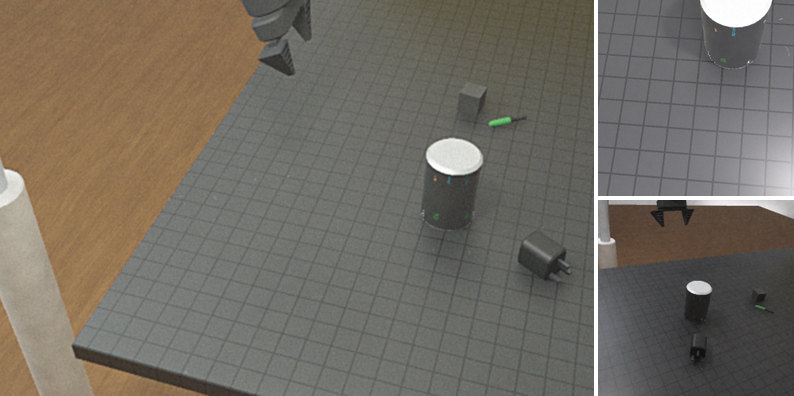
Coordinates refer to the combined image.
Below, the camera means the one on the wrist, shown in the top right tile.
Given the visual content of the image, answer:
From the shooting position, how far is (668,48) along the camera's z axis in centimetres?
42.5

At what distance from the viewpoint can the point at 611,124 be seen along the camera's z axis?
398 millimetres

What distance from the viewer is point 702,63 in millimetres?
414

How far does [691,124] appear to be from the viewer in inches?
15.31

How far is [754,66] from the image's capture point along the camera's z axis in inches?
16.00

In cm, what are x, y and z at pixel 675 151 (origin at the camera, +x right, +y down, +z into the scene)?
(-2.4, 6.7, 37.9)

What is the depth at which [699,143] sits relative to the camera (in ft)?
1.247

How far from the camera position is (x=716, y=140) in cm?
38.0

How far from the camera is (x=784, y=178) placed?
358 mm

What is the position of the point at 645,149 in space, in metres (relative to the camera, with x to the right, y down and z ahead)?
(-0.062, 0.065, 0.383)
